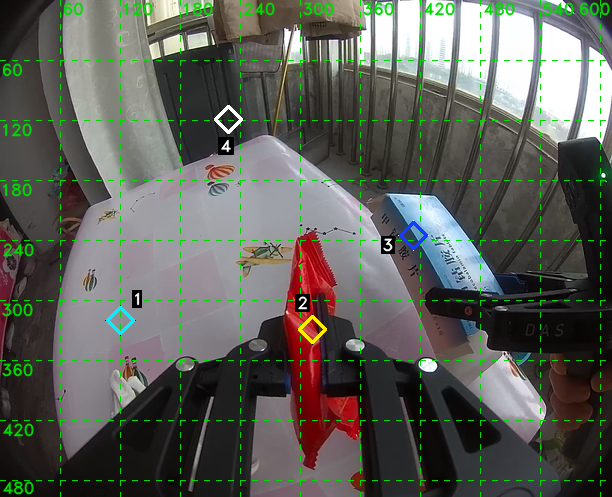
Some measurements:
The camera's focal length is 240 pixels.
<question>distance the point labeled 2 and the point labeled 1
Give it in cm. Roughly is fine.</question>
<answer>30</answer>
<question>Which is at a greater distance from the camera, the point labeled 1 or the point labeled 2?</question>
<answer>point labeled 1</answer>
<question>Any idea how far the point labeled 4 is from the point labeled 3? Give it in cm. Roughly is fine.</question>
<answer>96</answer>
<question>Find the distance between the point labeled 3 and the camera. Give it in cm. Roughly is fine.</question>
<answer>16</answer>
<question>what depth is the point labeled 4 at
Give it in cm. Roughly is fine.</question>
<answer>86</answer>
